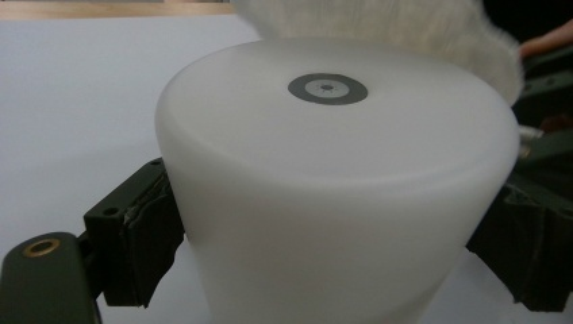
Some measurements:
What depth does the camera see the white frosted plastic cup at [325, 203] at?
[A] 97 millimetres
[B] 47 millimetres
[C] 68 millimetres
=> [B]
What's farther from the viewpoint: the point at [503, 294] or the point at [242, 304]?
[A] the point at [503, 294]
[B] the point at [242, 304]
=> [A]
how far the point at [543, 239] from the point at [419, 108]
[A] 21 millimetres
[B] 42 millimetres
[C] 86 millimetres
[D] 10 millimetres
=> [B]
Let me know the depth of the point at [443, 297].
[A] 187 millimetres
[B] 449 millimetres
[C] 290 millimetres
[D] 121 millimetres
=> [A]
How far from the point at [143, 299] is the white frosted plastic cup at [325, 203]?
[A] 54 millimetres
[B] 30 millimetres
[C] 17 millimetres
=> [A]
Depth of the point at [543, 239] from the viewer?
[A] 35 millimetres
[B] 18 millimetres
[C] 67 millimetres
=> [C]
